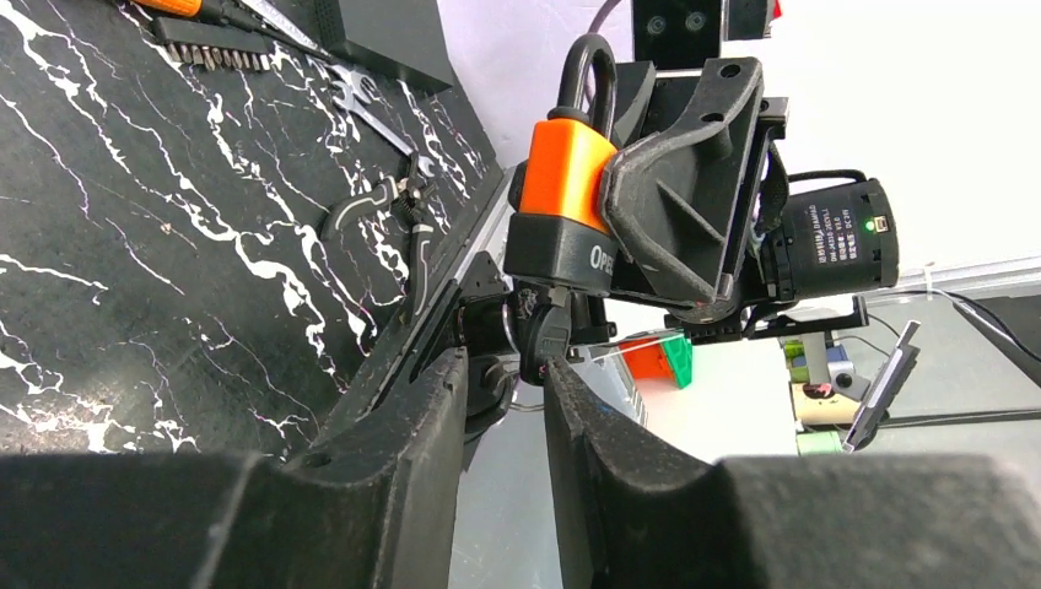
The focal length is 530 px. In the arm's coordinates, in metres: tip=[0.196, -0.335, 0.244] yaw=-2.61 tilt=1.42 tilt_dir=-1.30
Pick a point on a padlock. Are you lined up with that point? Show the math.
Padlock: at (561, 246)
Spot straight below the gripper: (93, 425)
Error right in the picture ≈ -0.016 m (measured in the arm's xy plane; from this camera angle, the point appears right of the landing spot)
Error up in the picture ≈ 0.022 m
Picture right, in the arm's axes = (cos(yaw), sin(yaw)) = (cos(-2.61), sin(-2.61)) = (-0.862, -0.507)
Picture up, in the arm's axes = (-sin(yaw), cos(yaw)) = (0.507, -0.862)
Move = error right × picture right + error up × picture up = -0.016 × (-0.862, -0.507) + 0.022 × (0.507, -0.862) = (0.025, -0.011) m
New position = tip + move = (0.196, -0.335) + (0.025, -0.011) = (0.221, -0.346) m
Length of the move = √(0.025² + (-0.011)²) = 0.027 m
Lined up (within 0.02 m)? 0.027 ≥ 0.02, so no
